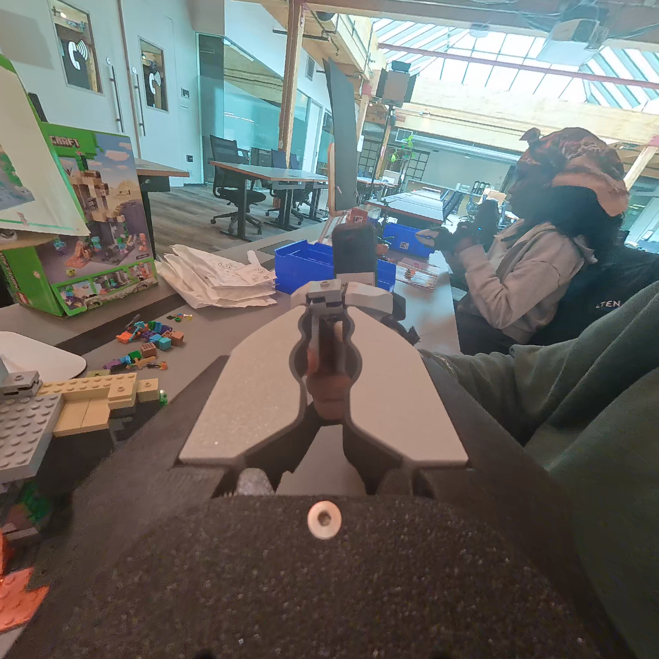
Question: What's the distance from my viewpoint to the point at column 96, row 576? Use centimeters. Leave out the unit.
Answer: 4.5

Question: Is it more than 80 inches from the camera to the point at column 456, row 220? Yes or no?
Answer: yes

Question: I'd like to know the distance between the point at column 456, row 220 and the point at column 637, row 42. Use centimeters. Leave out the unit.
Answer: 254.5

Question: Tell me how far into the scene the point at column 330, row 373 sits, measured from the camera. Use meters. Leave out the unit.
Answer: 0.213

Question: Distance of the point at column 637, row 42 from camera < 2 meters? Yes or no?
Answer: no

